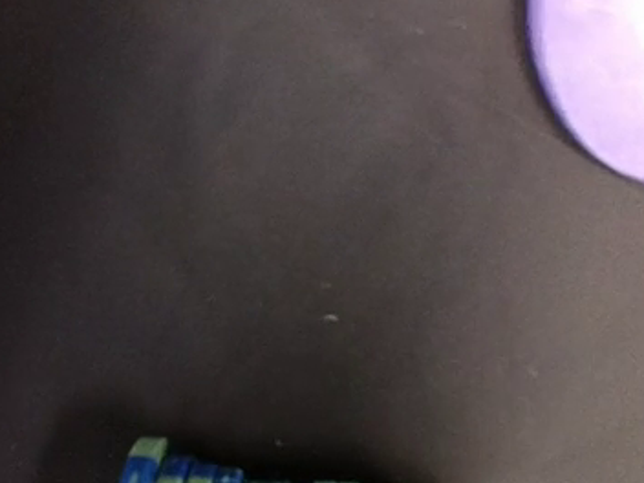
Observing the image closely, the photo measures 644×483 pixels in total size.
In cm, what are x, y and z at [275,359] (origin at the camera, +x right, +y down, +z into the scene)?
(-0.7, 1.7, 8.8)

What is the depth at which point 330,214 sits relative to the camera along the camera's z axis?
0.08m

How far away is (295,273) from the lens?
8.5cm

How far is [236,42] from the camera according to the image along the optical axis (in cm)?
7.6

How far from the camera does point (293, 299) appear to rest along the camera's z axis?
8.5cm

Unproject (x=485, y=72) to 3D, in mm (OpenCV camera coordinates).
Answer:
(22, -23, 80)

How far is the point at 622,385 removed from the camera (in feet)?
0.31

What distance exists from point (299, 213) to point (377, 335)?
2.1cm

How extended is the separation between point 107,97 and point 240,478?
0.172 feet

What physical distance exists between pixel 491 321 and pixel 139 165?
0.178ft

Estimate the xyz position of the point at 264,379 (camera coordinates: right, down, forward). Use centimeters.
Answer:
(-0.8, 2.0, 8.8)

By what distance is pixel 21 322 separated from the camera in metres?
0.08

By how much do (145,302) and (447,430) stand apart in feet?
0.16

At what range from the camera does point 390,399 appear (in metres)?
0.09

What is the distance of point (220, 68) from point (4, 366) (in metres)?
0.05

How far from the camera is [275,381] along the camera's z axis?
0.290 ft

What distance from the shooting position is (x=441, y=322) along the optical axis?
0.09 metres

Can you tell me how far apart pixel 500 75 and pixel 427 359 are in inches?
1.64
